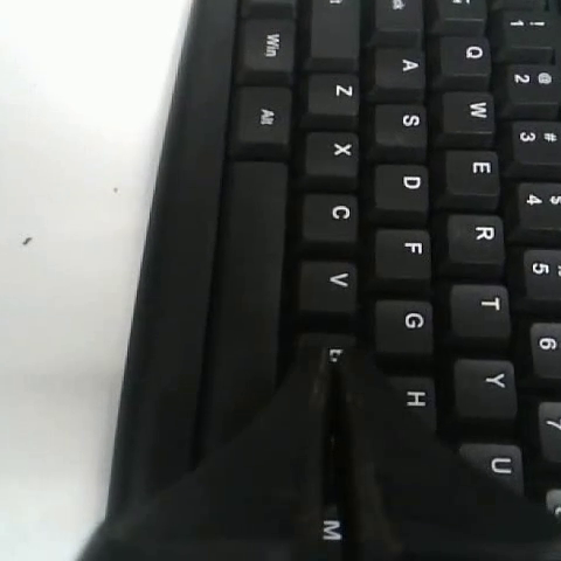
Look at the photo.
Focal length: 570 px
Looking at this wrist-camera photo, should the end effector go up or down to be pointed right at the keyboard at column 409, row 188? up
left or right for the keyboard at column 409, row 188 right
Where along the depth axis is the keyboard at column 409, row 188, counting from the camera (centimetres)? 15
